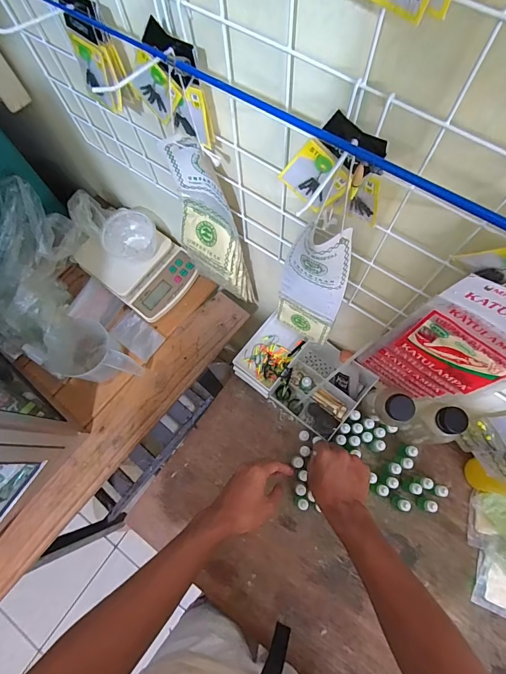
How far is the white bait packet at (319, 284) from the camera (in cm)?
50.4
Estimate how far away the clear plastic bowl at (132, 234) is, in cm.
70.1
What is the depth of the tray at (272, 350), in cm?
68.9
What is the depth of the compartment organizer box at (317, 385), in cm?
70.4
